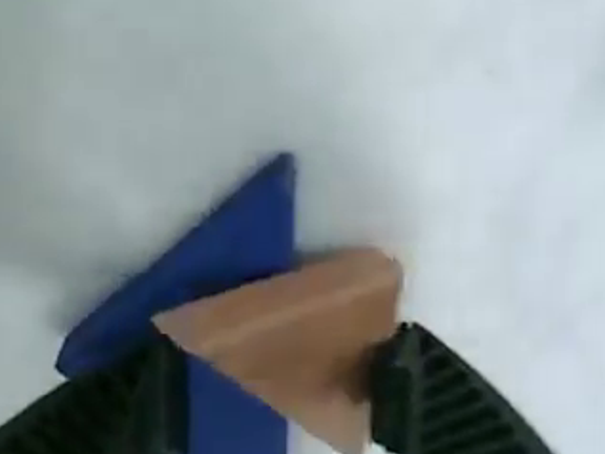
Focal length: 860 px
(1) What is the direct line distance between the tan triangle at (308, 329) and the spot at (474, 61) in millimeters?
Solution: Approximately 39 millimeters
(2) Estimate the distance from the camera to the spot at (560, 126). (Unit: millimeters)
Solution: Approximately 96 millimeters
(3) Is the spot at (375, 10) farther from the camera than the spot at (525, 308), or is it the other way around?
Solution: The spot at (525, 308)
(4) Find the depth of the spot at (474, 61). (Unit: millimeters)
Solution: Approximately 92 millimeters
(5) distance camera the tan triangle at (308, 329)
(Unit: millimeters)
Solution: Approximately 110 millimeters
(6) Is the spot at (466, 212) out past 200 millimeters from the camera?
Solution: No
